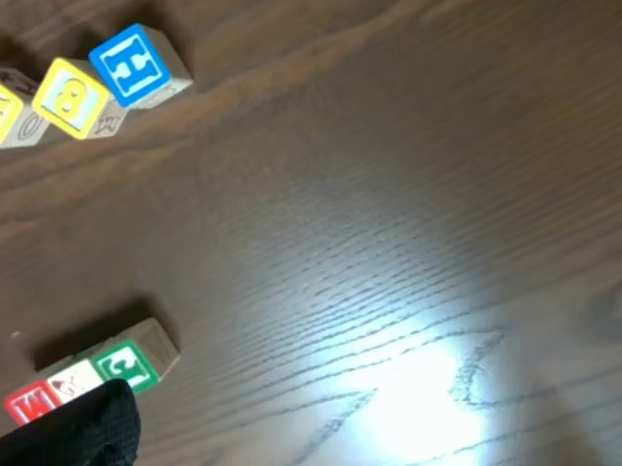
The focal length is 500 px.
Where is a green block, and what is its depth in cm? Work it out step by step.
Location: (121, 363)
Endpoints: (110, 347), (140, 392)
Size in the image = sqrt((140 - 110)^2 + (392 - 347)^2) = 54 px
Physical size: about 3.0 cm
Depth = focal length * physical size / size in the image = 500 * 3.0 / 54 = 27.8 cm
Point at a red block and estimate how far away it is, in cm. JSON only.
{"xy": [34, 400], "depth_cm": 28.4}
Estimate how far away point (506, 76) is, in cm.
26.5
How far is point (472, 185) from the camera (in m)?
0.28
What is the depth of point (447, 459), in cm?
32.5
